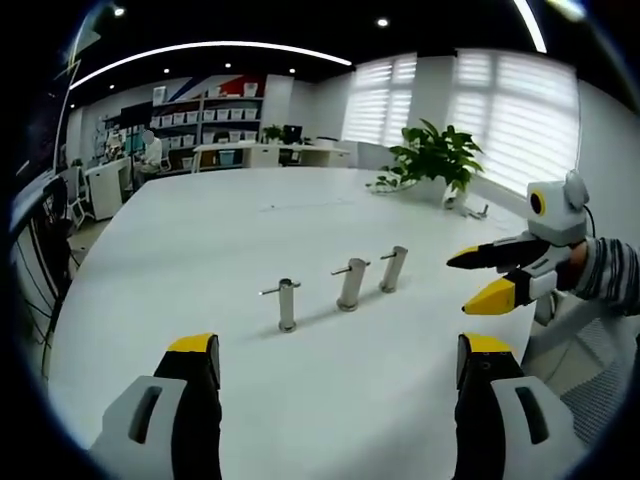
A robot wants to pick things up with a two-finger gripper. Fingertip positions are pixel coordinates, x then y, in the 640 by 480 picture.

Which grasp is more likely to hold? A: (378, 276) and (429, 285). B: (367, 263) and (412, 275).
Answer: B

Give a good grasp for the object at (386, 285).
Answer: [[365, 260], [414, 270]]

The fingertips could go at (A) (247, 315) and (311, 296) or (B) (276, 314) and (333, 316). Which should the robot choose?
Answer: A

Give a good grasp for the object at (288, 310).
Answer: [[258, 329], [307, 291]]

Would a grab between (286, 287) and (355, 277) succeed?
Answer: No

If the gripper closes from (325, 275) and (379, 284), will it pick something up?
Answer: Yes

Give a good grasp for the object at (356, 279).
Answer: [[328, 273], [374, 299]]

